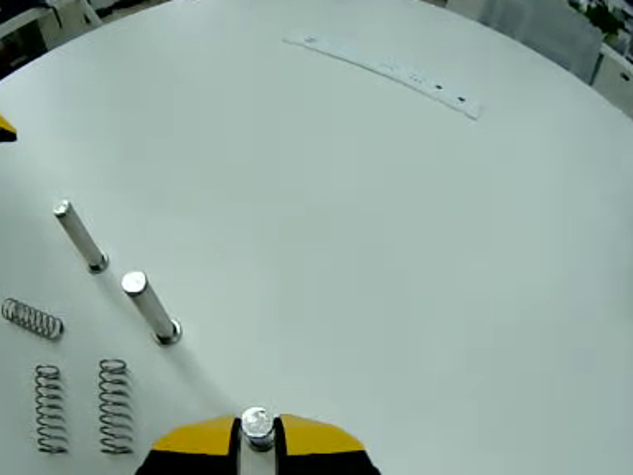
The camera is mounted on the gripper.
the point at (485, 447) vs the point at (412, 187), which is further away The point at (412, 187).
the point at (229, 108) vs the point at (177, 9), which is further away The point at (177, 9).
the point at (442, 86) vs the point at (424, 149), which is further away The point at (442, 86).
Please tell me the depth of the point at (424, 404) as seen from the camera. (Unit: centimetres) 17.1cm.
